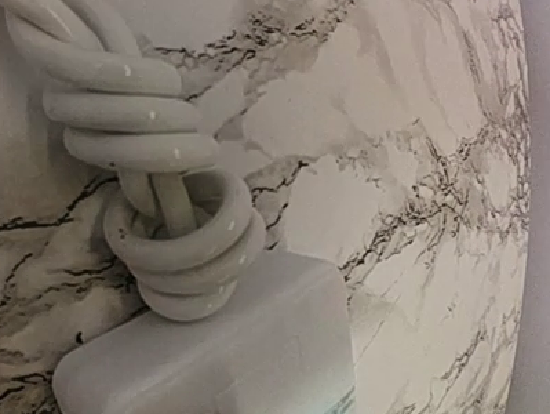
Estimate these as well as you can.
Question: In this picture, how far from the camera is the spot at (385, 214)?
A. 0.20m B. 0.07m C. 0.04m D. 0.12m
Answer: A

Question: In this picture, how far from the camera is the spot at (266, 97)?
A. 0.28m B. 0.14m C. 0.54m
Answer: B

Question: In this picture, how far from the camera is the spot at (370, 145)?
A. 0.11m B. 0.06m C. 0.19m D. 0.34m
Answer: C

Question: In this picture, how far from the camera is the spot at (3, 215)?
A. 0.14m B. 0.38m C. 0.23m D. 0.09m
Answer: D

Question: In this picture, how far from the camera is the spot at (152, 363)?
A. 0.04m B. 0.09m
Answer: B

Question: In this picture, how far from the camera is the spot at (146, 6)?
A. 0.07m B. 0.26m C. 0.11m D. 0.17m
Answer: C

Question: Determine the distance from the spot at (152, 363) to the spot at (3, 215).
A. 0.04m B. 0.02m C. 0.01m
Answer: A

